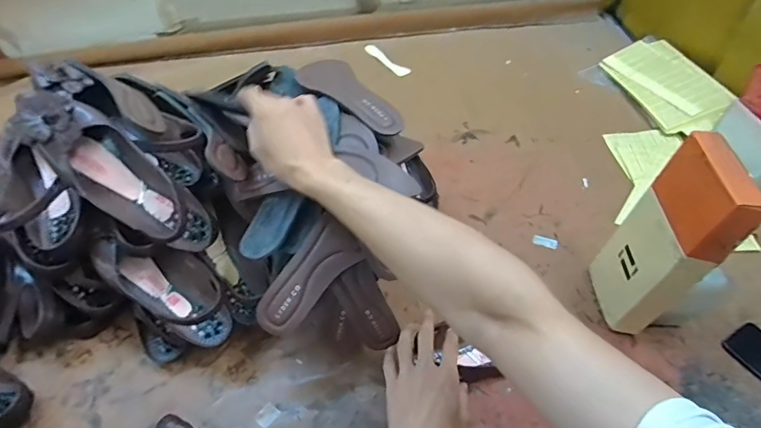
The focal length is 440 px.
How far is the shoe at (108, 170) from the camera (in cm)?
52.6
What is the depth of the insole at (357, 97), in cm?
62.3
